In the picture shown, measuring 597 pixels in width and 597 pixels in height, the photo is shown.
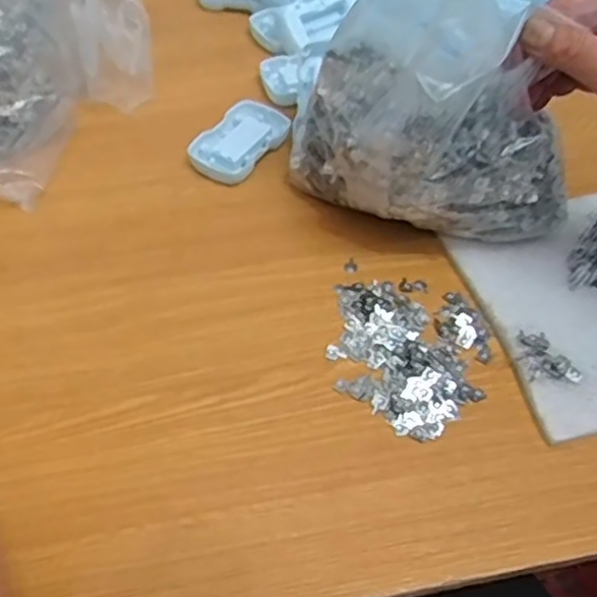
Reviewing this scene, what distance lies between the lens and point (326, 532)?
0.388m

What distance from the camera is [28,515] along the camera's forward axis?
0.373 metres

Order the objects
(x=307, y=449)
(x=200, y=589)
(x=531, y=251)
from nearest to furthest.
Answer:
(x=200, y=589) → (x=307, y=449) → (x=531, y=251)

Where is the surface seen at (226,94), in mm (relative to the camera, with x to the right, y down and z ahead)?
(-69, -189, 643)

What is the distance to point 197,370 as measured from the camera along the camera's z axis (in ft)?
1.481

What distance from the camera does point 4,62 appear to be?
52.9 centimetres

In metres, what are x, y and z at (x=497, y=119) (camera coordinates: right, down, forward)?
(0.121, -0.109, 0.446)

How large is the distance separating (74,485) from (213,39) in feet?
1.603

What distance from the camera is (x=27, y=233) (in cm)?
51.9

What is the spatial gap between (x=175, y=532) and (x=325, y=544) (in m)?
0.087

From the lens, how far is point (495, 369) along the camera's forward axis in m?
0.470

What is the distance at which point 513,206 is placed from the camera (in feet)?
1.578

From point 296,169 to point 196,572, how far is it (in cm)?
31.7

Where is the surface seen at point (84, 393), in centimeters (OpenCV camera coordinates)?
(-14.1, 6.3, 43.3)

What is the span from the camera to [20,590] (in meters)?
0.348

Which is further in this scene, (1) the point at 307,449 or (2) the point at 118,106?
(2) the point at 118,106

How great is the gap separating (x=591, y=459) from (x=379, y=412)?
129 mm

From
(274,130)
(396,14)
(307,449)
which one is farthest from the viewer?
(274,130)

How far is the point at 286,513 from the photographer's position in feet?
1.288

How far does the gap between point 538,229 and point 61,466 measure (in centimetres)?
36.9

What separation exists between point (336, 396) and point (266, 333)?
0.224 feet

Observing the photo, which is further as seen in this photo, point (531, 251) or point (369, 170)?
point (531, 251)

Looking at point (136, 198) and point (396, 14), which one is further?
point (136, 198)
